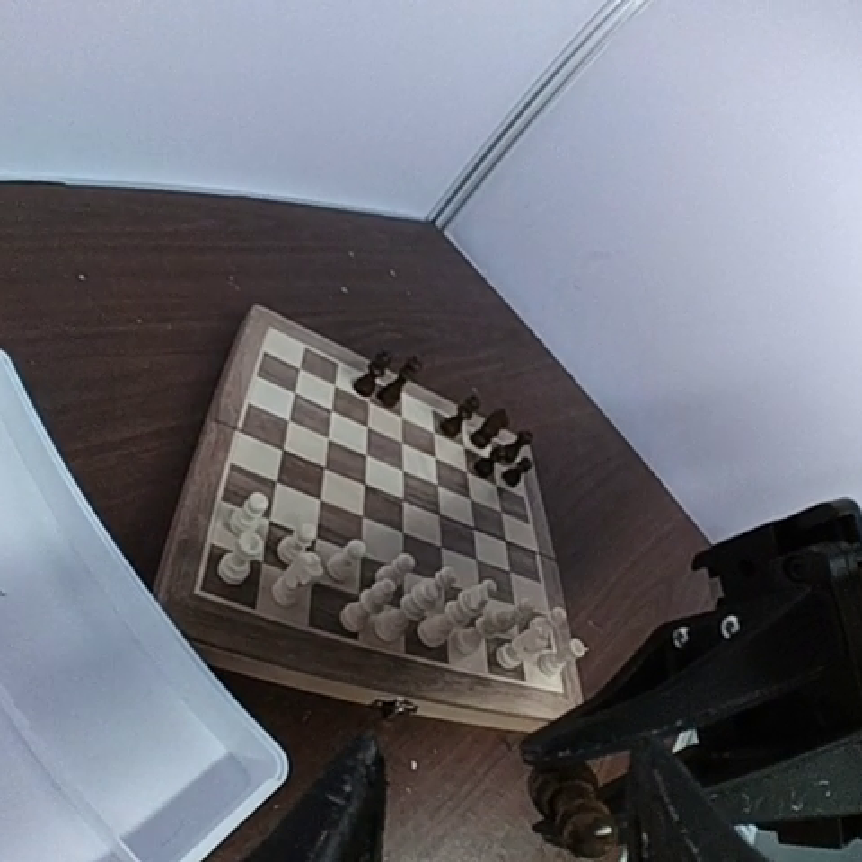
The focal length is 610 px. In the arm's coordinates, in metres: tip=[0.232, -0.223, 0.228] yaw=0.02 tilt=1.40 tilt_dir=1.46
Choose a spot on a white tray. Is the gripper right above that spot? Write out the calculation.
White tray: at (76, 737)
Going straight down, the gripper lands: below the image
Error right in the image: about -0.078 m
Error up in the image: about 0.040 m
Image right, in the arm's axes = (cos(yaw), sin(yaw)) = (cos(0.02), sin(0.02)) = (1.000, 0.020)
Image up, in the arm's axes = (-sin(yaw), cos(yaw)) = (-0.020, 1.000)
Move = error right * image right + error up * image up = -0.078 * (1.000, 0.020) + 0.040 * (-0.020, 1.000) = (-0.079, 0.038) m
Goal = tip + move = (0.232, -0.223) + (-0.079, 0.038) = (0.153, -0.185) m
Distance to move = sqrt((-0.079)^2 + 0.038^2) = 0.088 m
Lined up (within 0.02 m)? 0.088 >= 0.02, so no
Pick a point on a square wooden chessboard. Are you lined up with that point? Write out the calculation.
Square wooden chessboard: at (347, 466)
Going straight down, the gripper lands: below the image
Error right in the image: about 0.002 m
Error up in the image: about 0.272 m
Image right, in the arm's axes = (cos(yaw), sin(yaw)) = (cos(0.02), sin(0.02)) = (1.000, 0.020)
Image up, in the arm's axes = (-sin(yaw), cos(yaw)) = (-0.020, 1.000)
Move = error right * image right + error up * image up = 0.002 * (1.000, 0.020) + 0.272 * (-0.020, 1.000) = (-0.003, 0.272) m
Goal = tip + move = (0.232, -0.223) + (-0.003, 0.272) = (0.229, 0.049) m
Distance to move = sqrt((-0.003)^2 + 0.272^2) = 0.272 m
Lined up (within 0.02 m)? 0.272 >= 0.02, so no
